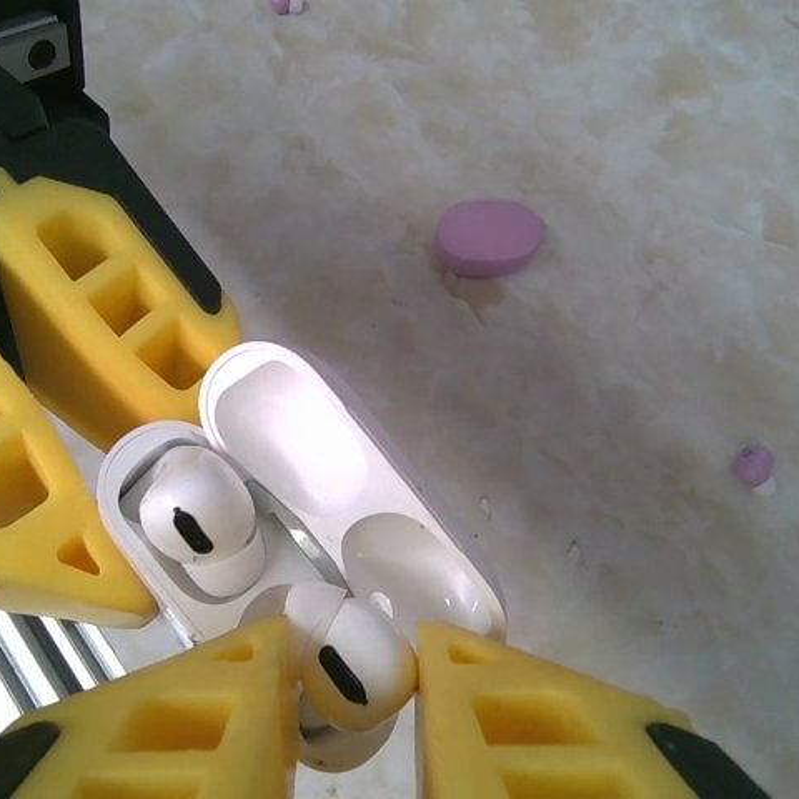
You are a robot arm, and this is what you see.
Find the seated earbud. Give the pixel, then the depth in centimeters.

[198, 520], 9cm

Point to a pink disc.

[490, 235]

